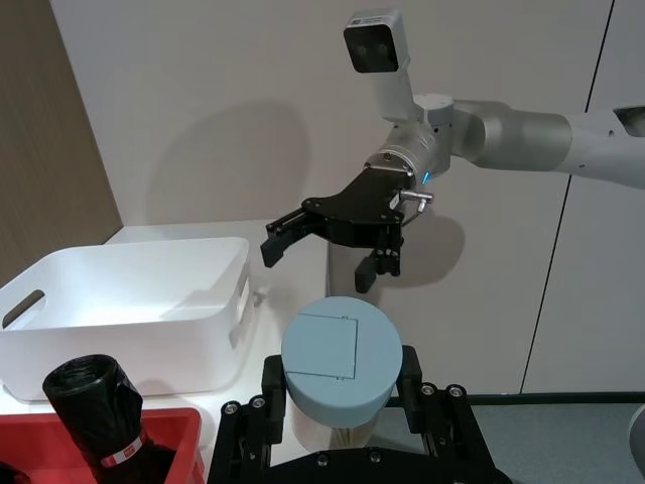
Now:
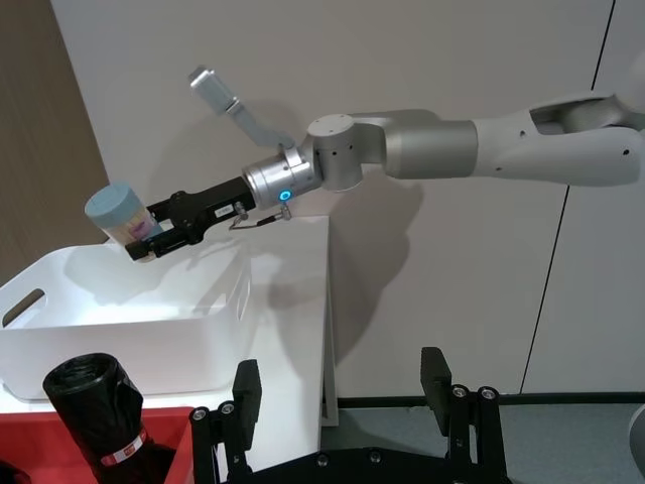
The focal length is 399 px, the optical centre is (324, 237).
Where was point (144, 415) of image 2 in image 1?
[144, 416]
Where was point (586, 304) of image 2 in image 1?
[585, 304]
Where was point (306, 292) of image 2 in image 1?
[306, 293]
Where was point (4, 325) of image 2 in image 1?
[4, 326]
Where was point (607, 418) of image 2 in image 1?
[606, 418]
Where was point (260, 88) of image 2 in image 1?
[259, 89]
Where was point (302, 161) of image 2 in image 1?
moved
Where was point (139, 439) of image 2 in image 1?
[139, 440]
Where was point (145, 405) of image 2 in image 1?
[145, 406]
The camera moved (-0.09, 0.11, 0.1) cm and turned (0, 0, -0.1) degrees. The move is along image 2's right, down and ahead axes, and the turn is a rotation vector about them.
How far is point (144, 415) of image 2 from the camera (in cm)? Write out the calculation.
In image 1: (144, 416)
Lens distortion: small
With the camera's turn undone = (144, 416) rotated by (0, 0, 0.1) degrees = (144, 416)
Shift in y = 416 - 415 = 1 px, too small to triangulate
Depth ≈ 35.8 cm
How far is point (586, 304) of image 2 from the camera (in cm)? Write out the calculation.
In image 1: (585, 304)
Lens distortion: small
With the camera's turn undone = (585, 304) rotated by (0, 0, 0.1) degrees = (585, 304)
Shift in x = 585 - 586 = -1 px, too small to triangulate
Depth ≈ 103.3 cm
